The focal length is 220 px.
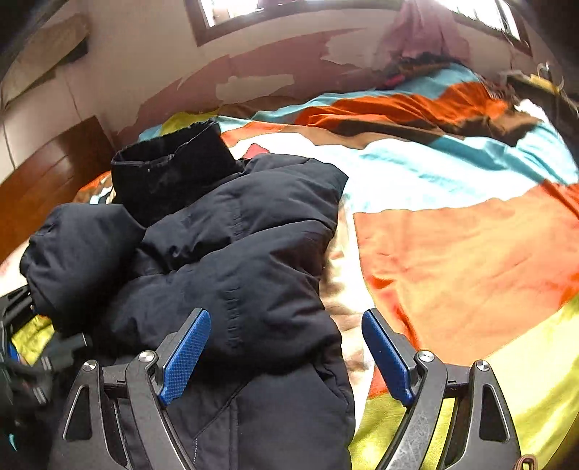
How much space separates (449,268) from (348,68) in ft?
3.019

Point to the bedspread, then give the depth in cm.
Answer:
(452, 235), 19.2 cm

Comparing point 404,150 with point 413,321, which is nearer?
point 413,321

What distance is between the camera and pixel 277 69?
0.717 metres

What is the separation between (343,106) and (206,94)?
2.396 ft

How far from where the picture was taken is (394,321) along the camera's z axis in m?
0.146

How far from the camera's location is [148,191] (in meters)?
0.310

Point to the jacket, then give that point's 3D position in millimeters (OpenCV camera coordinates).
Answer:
[224,253], at (-47, 1, 170)

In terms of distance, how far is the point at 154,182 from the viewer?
305 millimetres

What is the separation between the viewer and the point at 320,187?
0.710 feet

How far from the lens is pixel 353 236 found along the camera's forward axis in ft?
0.739

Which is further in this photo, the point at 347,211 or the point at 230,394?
the point at 347,211

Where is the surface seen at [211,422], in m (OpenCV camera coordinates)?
(-0.054, 0.124, 0.120)

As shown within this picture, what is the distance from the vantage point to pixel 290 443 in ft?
0.290

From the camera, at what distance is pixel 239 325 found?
13.4 centimetres

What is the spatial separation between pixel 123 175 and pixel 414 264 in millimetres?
448

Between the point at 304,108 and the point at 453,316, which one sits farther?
the point at 304,108

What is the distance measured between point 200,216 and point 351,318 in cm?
17.8

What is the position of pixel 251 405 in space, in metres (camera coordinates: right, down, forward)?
(-0.022, 0.100, 0.119)
